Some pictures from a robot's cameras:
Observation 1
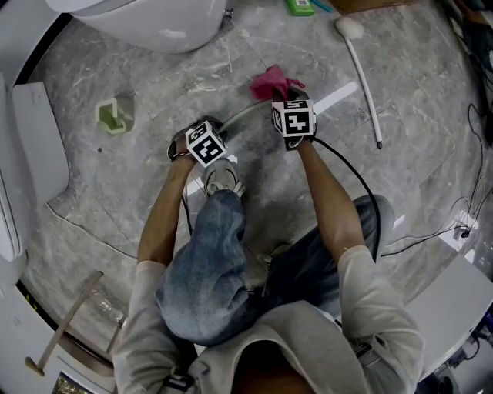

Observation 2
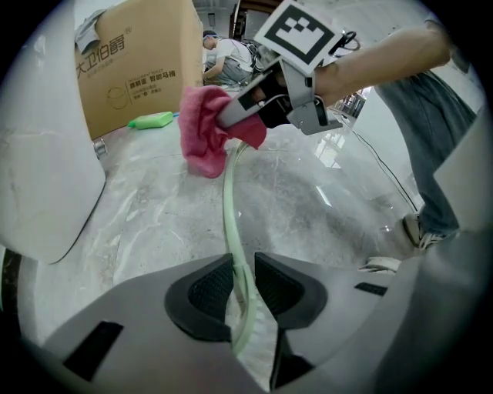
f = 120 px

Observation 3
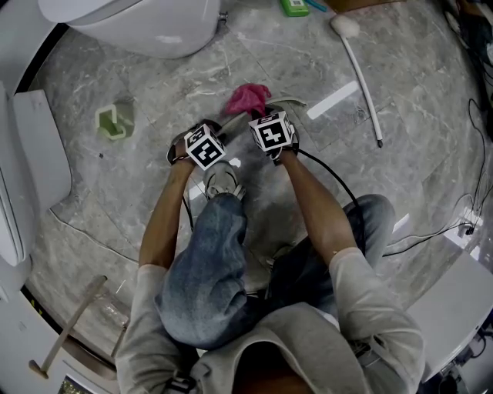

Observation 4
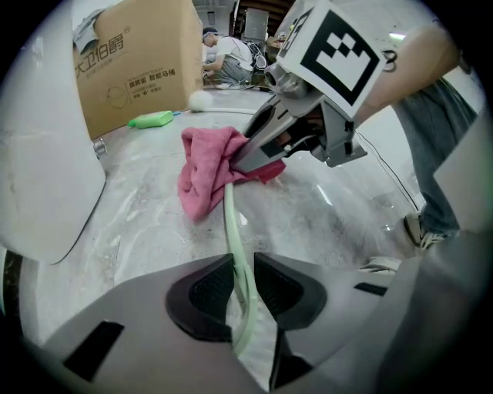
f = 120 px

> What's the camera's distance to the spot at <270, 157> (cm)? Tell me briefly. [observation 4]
Depth: 12.1 centimetres.
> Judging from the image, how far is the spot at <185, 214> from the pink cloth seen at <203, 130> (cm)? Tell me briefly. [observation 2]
Looks like 12.8 centimetres.
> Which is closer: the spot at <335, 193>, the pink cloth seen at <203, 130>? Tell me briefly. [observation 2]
The pink cloth seen at <203, 130> is in front.
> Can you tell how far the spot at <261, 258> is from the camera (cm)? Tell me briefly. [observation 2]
9.1 centimetres from the camera.
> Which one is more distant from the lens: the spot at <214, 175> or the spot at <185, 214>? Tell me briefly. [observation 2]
Probably the spot at <214, 175>.
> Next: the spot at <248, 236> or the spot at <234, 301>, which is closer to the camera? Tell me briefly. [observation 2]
Should be the spot at <234, 301>.
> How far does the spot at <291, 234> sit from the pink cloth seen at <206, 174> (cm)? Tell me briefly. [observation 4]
13.1 centimetres
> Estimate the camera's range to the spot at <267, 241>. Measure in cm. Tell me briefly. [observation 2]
14.1 centimetres from the camera.
